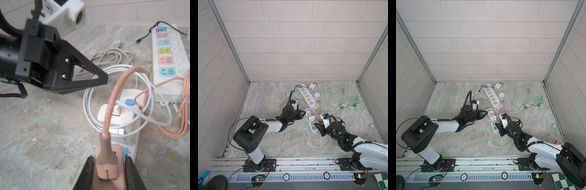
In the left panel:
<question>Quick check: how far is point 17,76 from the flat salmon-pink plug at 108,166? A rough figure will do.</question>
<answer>12 cm</answer>
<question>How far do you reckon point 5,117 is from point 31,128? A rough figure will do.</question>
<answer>12 cm</answer>
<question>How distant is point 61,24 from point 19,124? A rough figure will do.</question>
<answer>27 cm</answer>
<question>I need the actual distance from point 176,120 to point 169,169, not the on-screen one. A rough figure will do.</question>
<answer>7 cm</answer>
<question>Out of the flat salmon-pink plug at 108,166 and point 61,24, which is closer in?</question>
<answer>the flat salmon-pink plug at 108,166</answer>
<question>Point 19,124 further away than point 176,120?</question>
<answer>yes</answer>
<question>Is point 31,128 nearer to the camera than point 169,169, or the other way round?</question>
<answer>point 169,169</answer>
